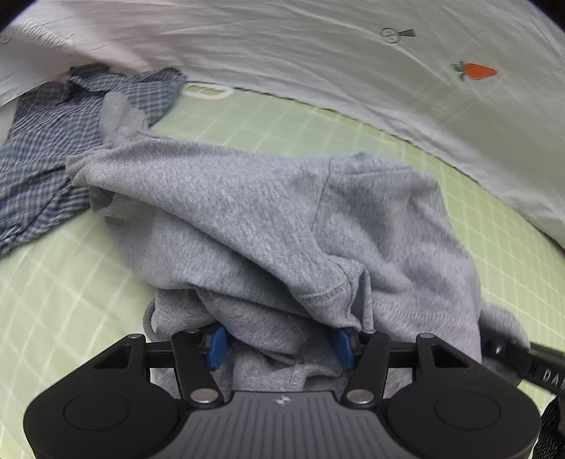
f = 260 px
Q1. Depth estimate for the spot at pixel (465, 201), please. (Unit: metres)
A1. Close to 0.338 m.

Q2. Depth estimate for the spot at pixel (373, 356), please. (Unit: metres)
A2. Close to 0.081 m.

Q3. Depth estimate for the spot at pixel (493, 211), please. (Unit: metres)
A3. Close to 0.346 m.

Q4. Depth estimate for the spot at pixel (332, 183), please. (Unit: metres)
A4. Close to 0.144 m.

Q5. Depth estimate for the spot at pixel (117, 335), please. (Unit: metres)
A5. Close to 0.186 m.

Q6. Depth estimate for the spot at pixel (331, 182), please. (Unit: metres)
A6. Close to 0.144 m.

